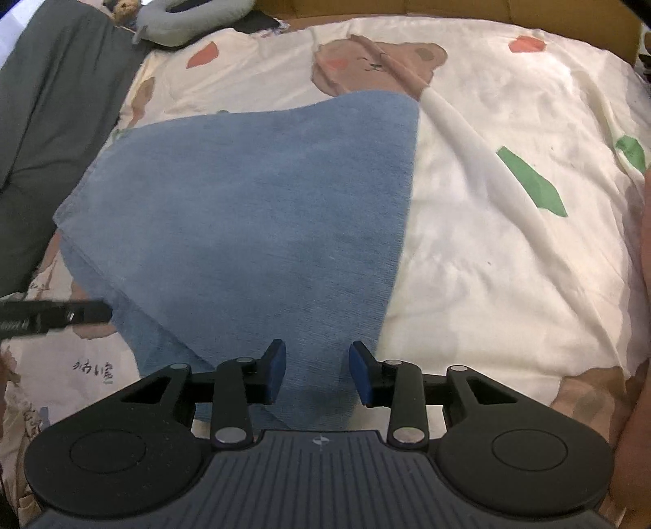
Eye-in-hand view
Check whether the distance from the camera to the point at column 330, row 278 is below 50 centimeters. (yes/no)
yes
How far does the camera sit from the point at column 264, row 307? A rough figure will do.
0.22 meters
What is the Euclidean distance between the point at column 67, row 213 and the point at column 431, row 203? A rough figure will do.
0.53 meters
